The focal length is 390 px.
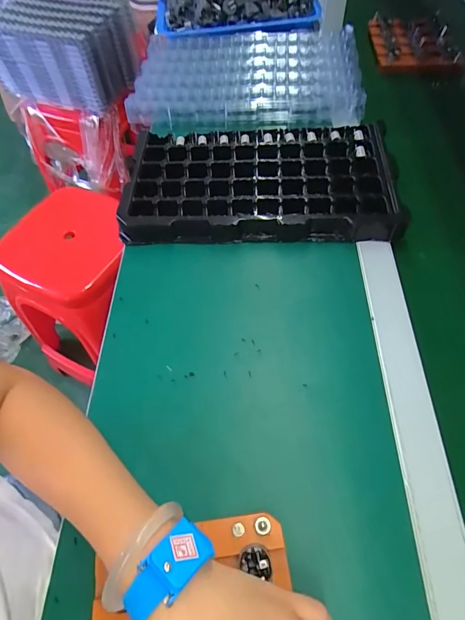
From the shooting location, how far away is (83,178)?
1181mm

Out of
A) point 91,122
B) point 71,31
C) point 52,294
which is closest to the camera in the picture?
point 52,294

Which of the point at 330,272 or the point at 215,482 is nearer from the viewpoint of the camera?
the point at 215,482

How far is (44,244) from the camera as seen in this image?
0.829m

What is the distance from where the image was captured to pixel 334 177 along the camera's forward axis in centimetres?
51.0

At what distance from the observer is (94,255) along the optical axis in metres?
0.824

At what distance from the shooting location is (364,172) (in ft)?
1.671

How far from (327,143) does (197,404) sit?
1.331 feet

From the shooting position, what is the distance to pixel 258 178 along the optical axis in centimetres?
51.8

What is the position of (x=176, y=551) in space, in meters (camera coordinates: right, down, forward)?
(-0.033, 0.141, 0.226)

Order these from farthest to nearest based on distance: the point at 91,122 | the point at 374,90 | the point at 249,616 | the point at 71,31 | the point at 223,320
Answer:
the point at 91,122 → the point at 71,31 → the point at 374,90 → the point at 223,320 → the point at 249,616

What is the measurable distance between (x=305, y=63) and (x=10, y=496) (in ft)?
2.401

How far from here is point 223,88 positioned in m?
0.628

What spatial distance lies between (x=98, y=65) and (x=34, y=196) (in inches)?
24.04

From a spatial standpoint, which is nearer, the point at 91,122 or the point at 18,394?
the point at 18,394

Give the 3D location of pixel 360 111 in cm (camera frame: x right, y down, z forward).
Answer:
(19.2, -29.9, 58.1)

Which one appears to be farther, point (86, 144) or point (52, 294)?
point (86, 144)

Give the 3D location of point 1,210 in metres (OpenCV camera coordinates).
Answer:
(-0.875, -0.376, 1.463)

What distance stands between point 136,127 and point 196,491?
0.550 m

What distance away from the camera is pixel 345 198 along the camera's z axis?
1.621ft

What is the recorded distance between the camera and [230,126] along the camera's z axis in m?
0.612

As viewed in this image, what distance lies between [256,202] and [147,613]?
42.4 centimetres

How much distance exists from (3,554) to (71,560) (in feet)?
0.204
